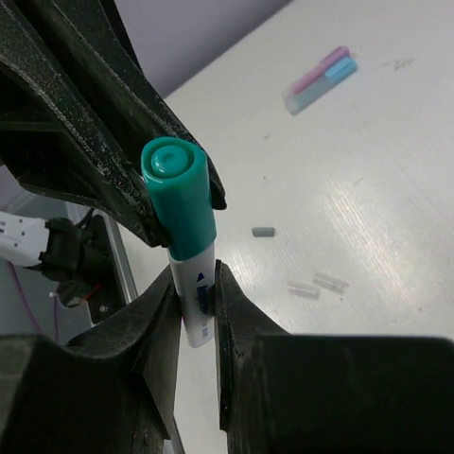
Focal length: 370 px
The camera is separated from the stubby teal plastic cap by 7 centimetres.
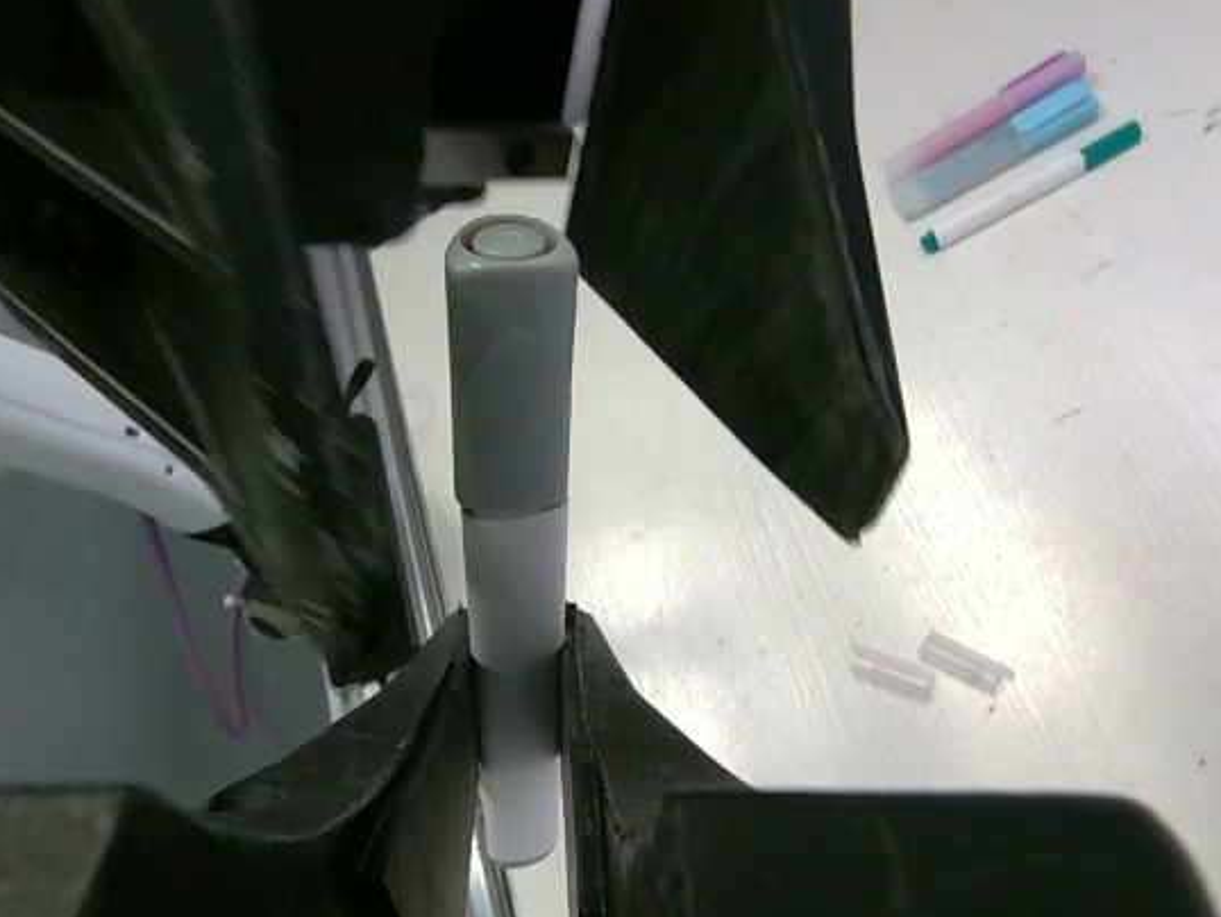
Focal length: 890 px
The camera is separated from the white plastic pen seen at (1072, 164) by 50 centimetres.
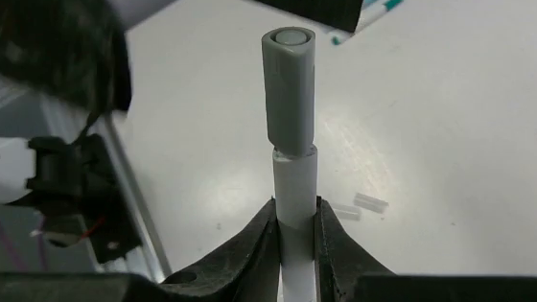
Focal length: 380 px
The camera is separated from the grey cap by 9 centimetres.
